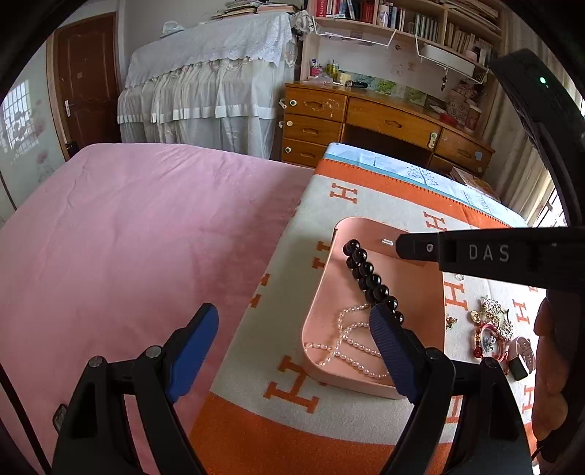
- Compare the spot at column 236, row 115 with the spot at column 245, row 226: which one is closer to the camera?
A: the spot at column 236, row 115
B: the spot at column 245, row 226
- B
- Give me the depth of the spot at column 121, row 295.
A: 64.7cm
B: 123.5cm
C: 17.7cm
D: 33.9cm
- D
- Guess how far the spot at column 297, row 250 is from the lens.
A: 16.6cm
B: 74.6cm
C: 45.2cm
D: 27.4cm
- D
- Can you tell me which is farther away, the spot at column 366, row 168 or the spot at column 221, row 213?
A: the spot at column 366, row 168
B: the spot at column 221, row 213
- B
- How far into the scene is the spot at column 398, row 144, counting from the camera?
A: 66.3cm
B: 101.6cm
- B
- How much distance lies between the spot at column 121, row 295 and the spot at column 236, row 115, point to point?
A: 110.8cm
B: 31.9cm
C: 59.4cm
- A
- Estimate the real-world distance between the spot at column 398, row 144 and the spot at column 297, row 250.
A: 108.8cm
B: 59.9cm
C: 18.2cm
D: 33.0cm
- A
